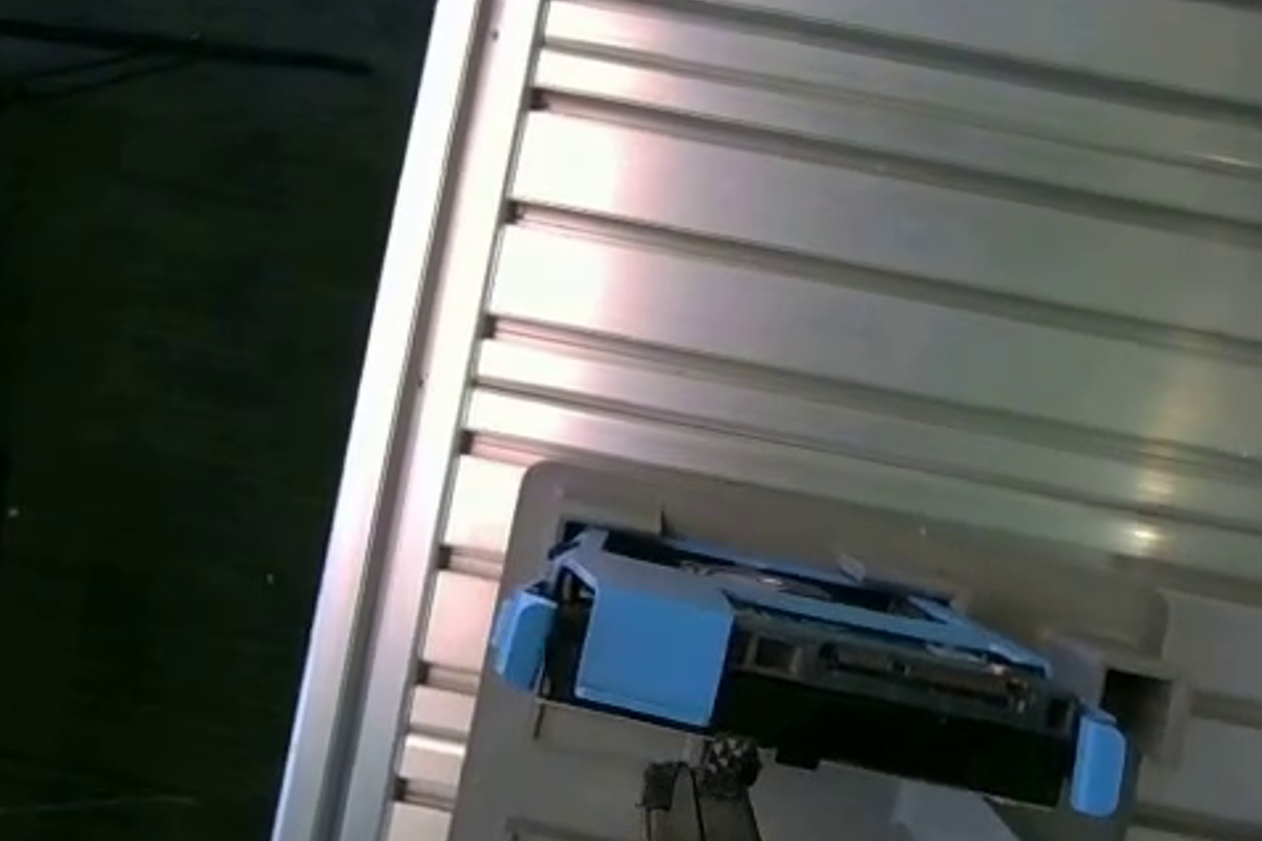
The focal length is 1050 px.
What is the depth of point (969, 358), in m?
0.350
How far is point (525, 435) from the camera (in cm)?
35.3
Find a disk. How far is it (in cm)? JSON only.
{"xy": [842, 678], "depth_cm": 19.6}
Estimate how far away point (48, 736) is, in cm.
113.8
